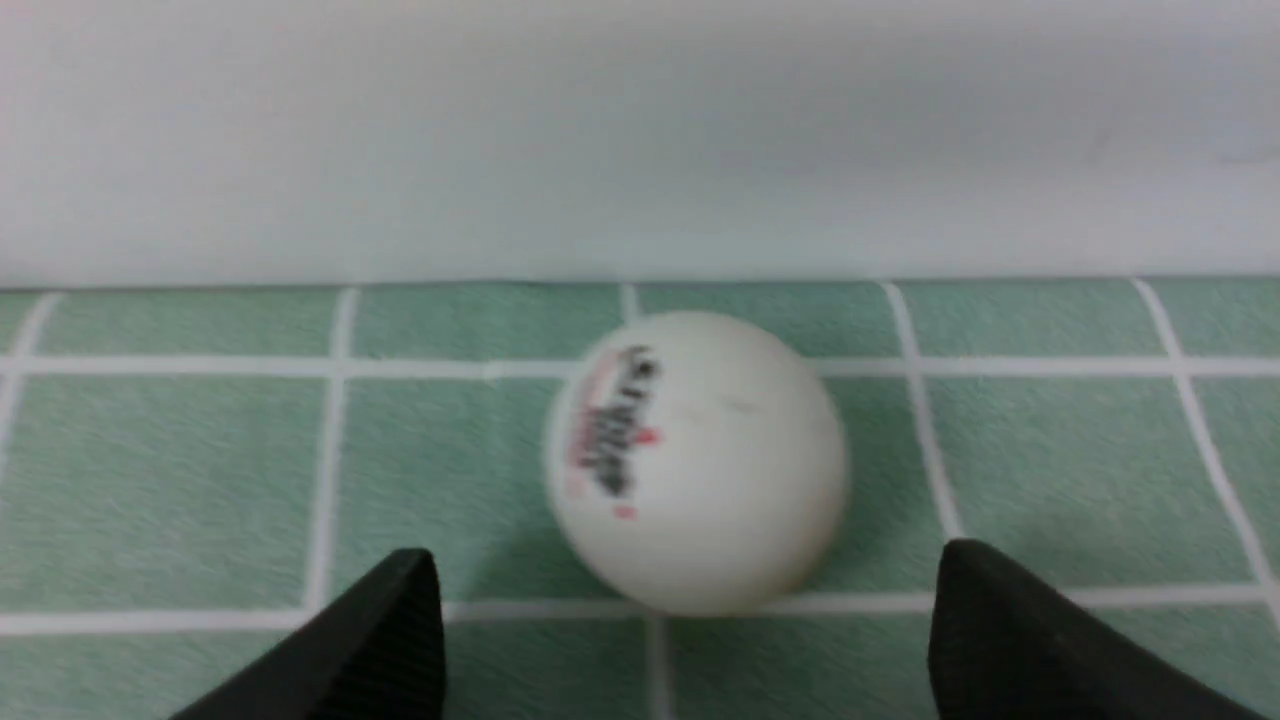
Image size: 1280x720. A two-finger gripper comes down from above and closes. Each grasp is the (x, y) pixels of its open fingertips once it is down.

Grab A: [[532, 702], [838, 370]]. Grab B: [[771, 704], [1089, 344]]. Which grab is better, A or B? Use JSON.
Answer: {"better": "A", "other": "slips"}

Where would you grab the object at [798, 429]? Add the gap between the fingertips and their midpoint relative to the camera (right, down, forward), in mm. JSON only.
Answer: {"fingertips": [[475, 436], [895, 565]], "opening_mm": 61, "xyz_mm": [3, 17, 127]}

